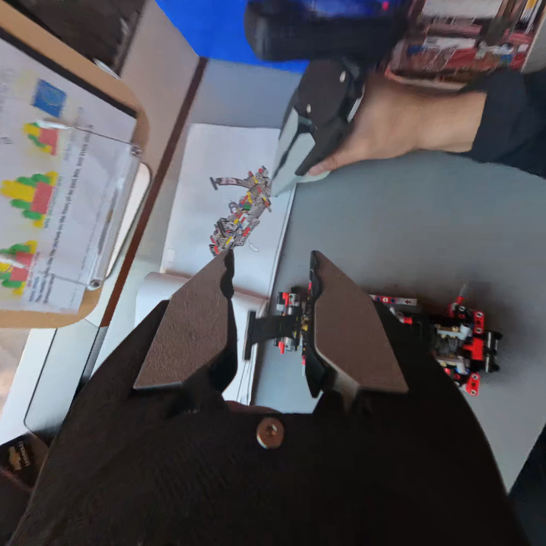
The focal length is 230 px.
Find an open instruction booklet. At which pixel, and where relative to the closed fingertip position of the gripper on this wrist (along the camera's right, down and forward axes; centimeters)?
(224, 153), offset (-7.5, -17.1, 20.3)

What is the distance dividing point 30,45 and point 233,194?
0.258 metres

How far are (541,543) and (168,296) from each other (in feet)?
2.111

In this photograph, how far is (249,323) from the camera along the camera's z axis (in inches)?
7.68

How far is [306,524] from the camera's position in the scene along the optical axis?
39mm

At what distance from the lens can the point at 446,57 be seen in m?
0.282

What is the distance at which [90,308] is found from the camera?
0.336m

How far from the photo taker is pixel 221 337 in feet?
0.251

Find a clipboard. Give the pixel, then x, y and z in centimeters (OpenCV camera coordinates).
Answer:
(130, 97), at (-19.3, -23.8, 30.9)

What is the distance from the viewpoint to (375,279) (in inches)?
11.54

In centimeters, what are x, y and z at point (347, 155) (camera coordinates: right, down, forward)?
(7.9, -12.4, 24.3)

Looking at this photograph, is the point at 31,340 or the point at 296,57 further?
the point at 31,340

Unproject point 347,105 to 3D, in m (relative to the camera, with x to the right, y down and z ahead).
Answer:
(0.067, -0.150, 0.205)

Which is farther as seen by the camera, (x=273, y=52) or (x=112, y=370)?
(x=273, y=52)

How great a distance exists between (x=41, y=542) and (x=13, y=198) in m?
0.364

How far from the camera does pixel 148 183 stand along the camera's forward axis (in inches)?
15.46

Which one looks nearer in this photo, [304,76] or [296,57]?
[296,57]

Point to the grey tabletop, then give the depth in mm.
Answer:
[413,224], 283 mm

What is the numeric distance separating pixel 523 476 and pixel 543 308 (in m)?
0.286

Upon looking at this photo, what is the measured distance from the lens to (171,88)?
39.4 cm
